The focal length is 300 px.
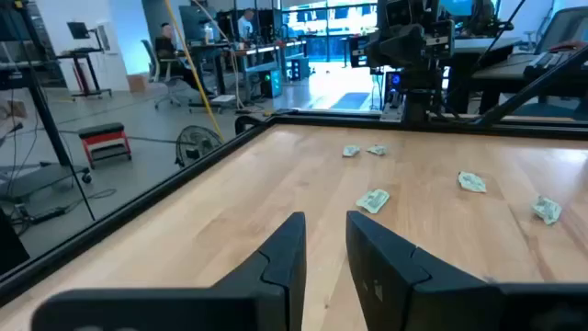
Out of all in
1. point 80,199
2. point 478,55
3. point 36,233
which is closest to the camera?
point 478,55

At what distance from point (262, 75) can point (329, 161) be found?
15.284 ft

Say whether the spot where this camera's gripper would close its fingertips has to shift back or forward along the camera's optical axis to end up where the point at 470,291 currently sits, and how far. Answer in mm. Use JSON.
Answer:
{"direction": "back", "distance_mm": 68}

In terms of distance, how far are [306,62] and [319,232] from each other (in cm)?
502.4

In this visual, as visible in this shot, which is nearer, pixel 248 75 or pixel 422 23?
pixel 422 23

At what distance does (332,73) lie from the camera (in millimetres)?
5123

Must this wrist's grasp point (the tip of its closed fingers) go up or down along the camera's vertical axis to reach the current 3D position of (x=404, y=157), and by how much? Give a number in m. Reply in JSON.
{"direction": "up", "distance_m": 0.040}

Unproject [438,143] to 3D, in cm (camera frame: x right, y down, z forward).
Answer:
(29.8, -5.2, 62.0)

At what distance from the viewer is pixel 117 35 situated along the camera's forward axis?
5.190 meters

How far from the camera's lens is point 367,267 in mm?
83

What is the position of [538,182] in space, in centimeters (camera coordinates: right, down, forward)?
(37.0, 2.1, 44.9)

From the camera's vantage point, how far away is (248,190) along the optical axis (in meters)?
0.483

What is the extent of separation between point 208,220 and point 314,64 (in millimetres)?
4952

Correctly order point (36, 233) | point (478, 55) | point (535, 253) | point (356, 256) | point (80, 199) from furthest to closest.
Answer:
point (80, 199)
point (36, 233)
point (478, 55)
point (535, 253)
point (356, 256)

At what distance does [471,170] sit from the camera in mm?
500

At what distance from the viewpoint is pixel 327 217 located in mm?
400

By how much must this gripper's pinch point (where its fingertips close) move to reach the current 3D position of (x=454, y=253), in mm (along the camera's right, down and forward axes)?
(163, 73, 214)

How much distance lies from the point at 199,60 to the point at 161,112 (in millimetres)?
1120

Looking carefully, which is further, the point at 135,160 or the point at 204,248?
the point at 135,160

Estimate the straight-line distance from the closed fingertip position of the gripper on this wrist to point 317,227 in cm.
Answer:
27.7

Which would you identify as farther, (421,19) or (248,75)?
(248,75)

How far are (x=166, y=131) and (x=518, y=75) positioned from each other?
148.36 inches

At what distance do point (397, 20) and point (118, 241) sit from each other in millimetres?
554

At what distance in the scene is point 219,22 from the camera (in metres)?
4.372

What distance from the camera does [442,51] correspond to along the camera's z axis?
1.555 ft

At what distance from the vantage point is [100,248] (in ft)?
1.208

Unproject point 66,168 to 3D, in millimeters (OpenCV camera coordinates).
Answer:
(-1918, 0, 2456)
